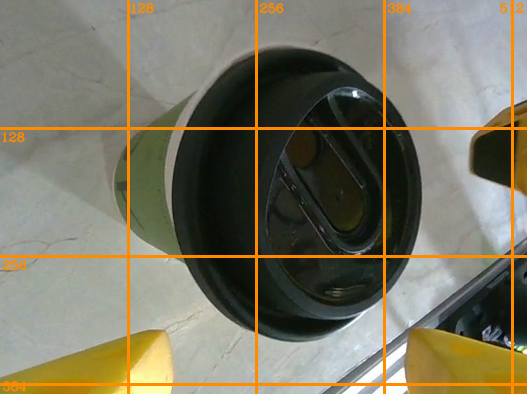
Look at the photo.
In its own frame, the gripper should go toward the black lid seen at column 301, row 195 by 0.004 m to the right and 0.022 m up.
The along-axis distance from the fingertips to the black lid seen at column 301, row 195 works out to 0.036 m.
